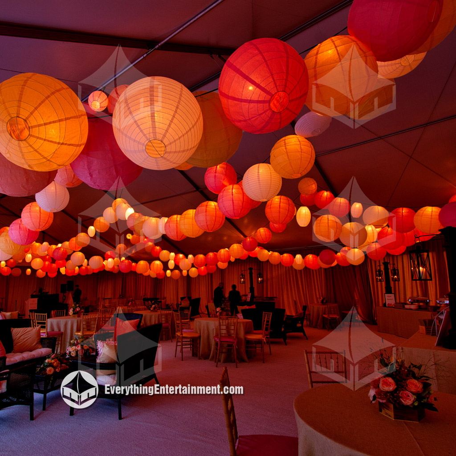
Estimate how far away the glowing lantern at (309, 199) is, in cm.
543.0
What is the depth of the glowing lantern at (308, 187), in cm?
488.3
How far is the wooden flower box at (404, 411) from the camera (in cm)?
178.1
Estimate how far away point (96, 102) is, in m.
3.234
